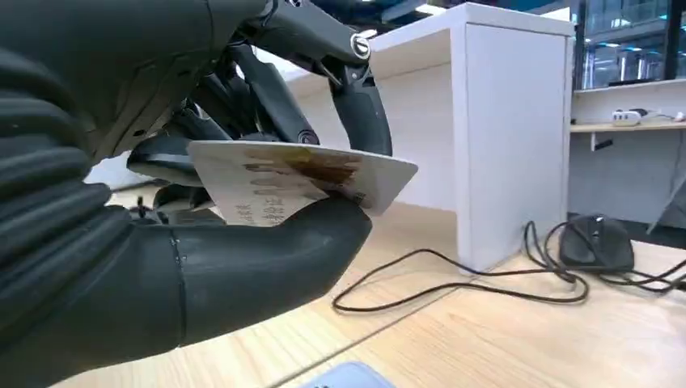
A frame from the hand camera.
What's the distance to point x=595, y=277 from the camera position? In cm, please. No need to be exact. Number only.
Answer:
28
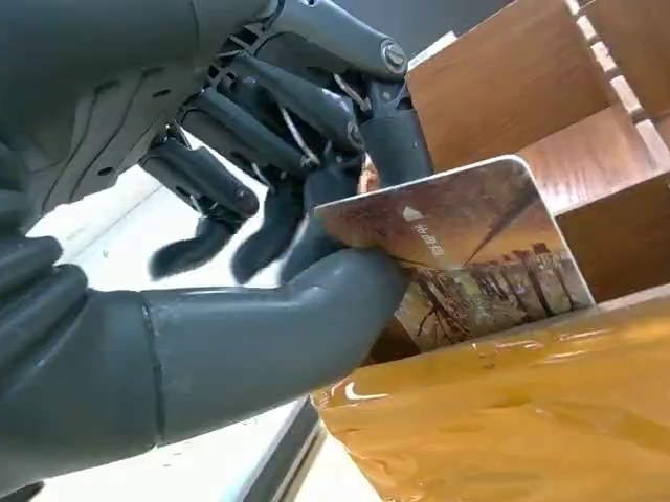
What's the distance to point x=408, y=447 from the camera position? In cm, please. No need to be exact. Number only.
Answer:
10
